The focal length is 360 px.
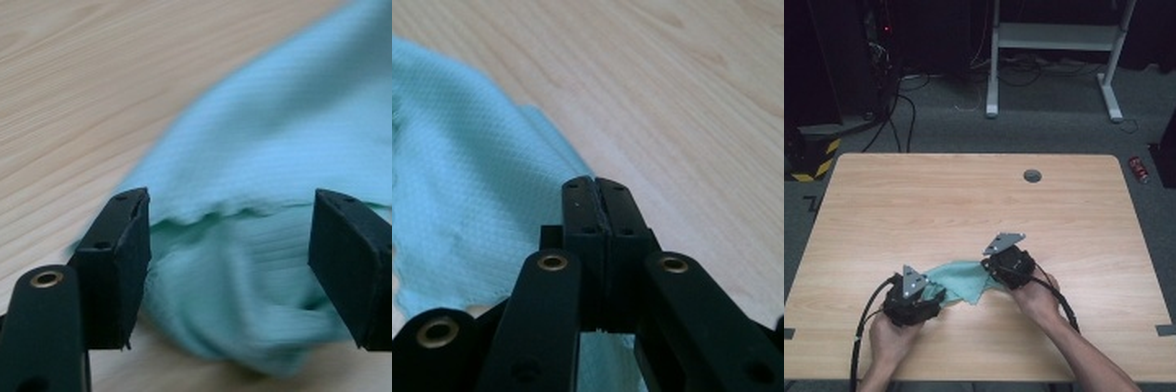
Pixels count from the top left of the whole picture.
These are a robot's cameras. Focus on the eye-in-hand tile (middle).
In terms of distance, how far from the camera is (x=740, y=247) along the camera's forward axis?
16.8 centimetres

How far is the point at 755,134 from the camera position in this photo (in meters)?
0.198

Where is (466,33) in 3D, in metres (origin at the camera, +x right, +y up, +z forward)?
(-0.070, 0.093, 0.198)

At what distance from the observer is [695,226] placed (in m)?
0.169

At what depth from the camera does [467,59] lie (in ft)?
0.623

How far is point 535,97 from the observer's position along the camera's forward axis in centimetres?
18.6

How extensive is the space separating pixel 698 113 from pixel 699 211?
5.9cm

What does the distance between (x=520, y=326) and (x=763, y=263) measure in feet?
0.470

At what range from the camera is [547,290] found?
0.064 m

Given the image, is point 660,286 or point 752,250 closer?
point 660,286

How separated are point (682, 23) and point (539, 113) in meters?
0.117

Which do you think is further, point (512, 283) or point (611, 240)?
point (512, 283)

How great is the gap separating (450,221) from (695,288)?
0.342 ft

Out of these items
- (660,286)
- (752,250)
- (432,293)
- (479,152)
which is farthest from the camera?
(752,250)

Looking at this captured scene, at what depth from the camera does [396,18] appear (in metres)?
0.195

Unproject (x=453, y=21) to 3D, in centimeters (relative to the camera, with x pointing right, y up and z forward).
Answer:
(-7.8, 10.1, 20.0)

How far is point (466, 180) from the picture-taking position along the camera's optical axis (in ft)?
0.481
